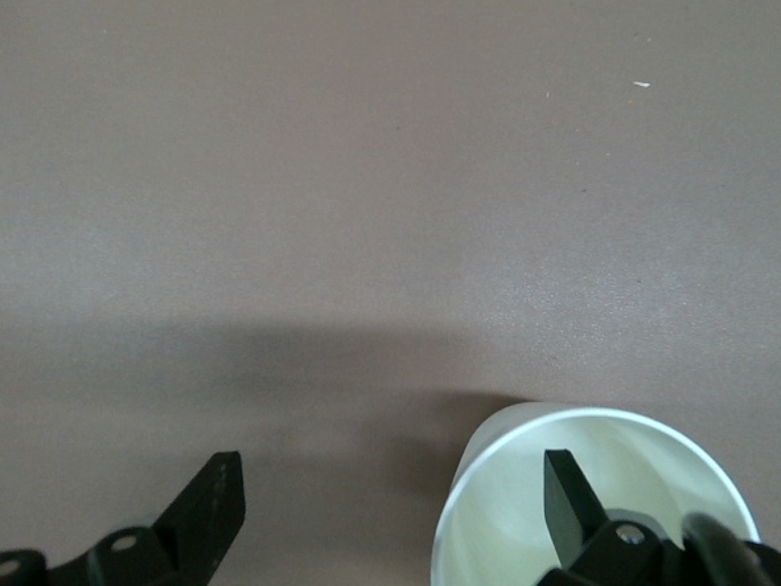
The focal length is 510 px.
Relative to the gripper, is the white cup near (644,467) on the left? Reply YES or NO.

NO

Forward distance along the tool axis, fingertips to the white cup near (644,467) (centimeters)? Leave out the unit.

2.0

